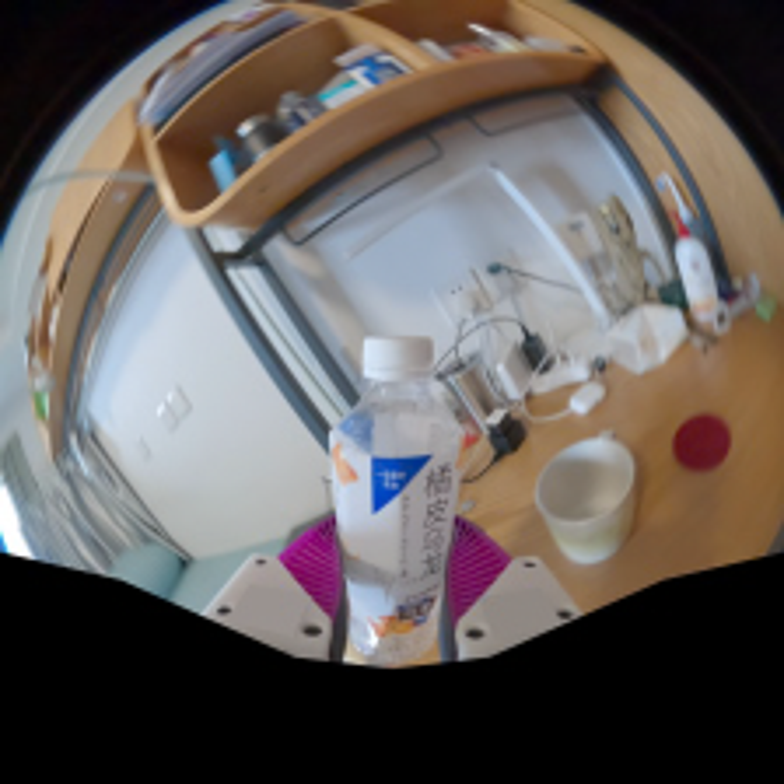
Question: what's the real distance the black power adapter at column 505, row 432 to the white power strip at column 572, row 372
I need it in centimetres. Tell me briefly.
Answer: roughly 16.7 cm

